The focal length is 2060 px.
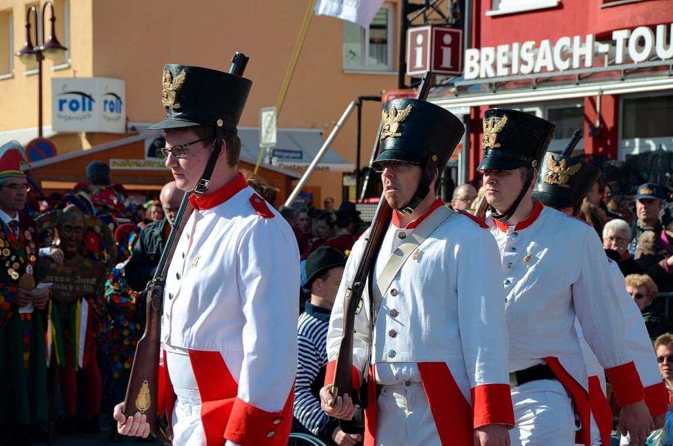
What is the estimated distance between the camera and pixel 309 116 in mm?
56557

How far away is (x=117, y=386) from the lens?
18308mm

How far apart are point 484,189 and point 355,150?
47356 millimetres

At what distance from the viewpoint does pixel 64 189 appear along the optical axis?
132 feet

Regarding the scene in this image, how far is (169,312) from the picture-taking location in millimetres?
6931

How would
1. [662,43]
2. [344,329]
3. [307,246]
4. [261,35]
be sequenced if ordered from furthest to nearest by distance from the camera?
[261,35] → [662,43] → [307,246] → [344,329]

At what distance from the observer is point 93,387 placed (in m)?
17.1

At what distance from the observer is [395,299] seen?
755 centimetres

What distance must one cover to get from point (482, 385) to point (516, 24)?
89.9ft

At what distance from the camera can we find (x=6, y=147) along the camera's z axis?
53.4 ft

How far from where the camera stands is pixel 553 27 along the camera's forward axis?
32.8 meters

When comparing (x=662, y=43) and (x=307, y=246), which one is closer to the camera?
(x=307, y=246)

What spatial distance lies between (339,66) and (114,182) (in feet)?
75.5

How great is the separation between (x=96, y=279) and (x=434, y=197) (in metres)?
9.65

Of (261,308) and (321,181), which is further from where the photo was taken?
(321,181)

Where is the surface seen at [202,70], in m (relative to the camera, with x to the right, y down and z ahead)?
(-0.46, -0.52, 7.08)

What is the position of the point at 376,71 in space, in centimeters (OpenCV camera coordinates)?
(113, -423, 5761)

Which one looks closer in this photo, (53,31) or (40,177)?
(40,177)

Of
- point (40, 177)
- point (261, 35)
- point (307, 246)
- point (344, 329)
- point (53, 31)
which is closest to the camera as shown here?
point (344, 329)

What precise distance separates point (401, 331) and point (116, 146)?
1167 inches

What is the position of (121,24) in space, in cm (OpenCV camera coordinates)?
(-548, -506, 5257)

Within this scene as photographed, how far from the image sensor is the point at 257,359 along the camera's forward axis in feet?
20.8

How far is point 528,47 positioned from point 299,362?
20.6m
